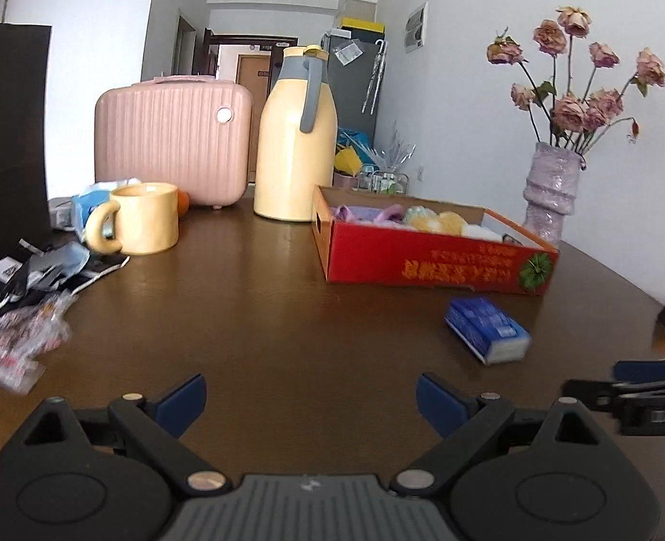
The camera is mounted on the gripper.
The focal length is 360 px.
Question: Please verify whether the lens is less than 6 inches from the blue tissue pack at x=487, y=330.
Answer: No

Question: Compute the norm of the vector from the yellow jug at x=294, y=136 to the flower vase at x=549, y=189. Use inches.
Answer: 22.7 inches

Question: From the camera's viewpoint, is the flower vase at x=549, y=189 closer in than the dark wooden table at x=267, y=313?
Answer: No

